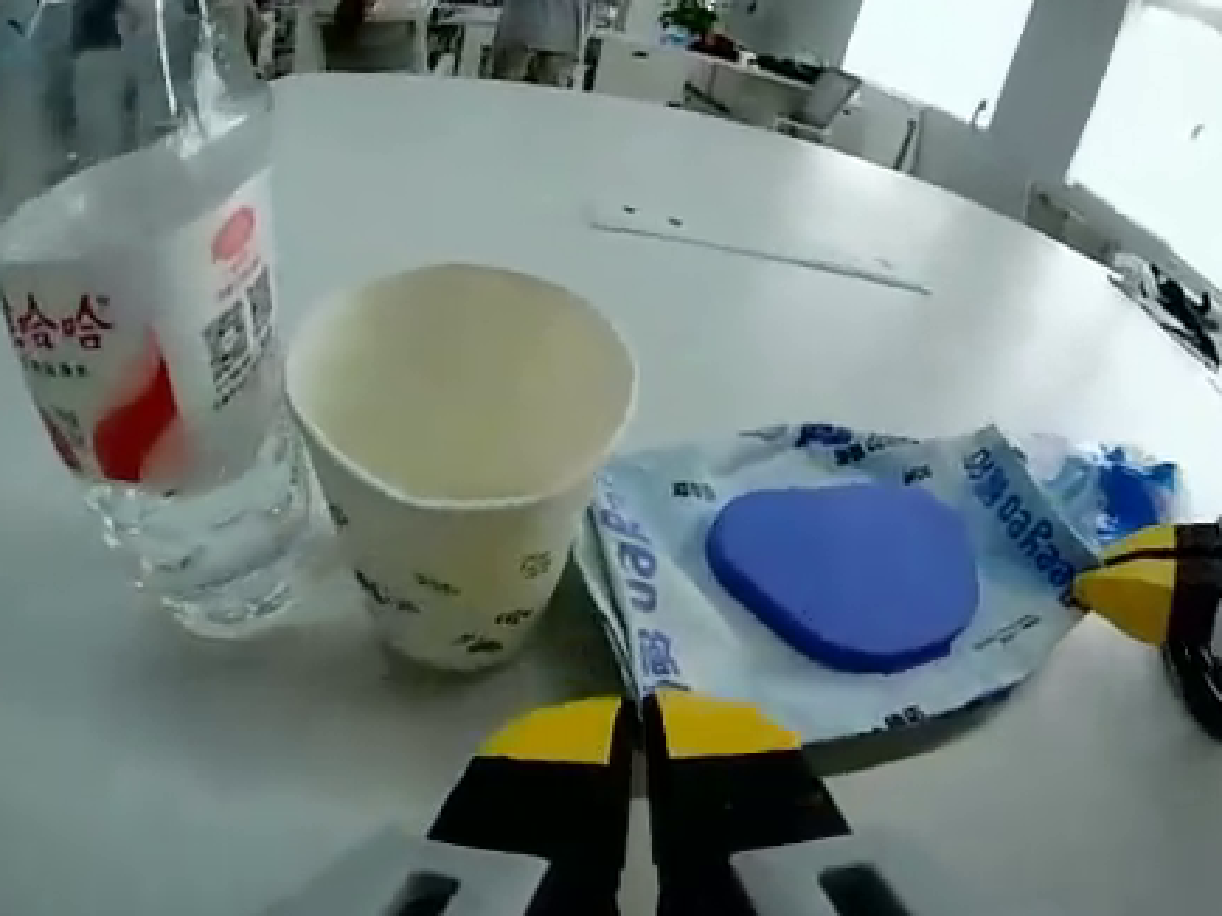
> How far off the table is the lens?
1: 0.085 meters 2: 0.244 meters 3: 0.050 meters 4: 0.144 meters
4
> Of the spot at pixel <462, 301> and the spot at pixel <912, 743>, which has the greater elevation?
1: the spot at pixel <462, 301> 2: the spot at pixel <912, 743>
1
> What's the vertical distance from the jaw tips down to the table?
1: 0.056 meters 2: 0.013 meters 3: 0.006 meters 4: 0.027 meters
4
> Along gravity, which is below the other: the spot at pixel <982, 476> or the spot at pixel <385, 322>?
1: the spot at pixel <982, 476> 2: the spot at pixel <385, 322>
1
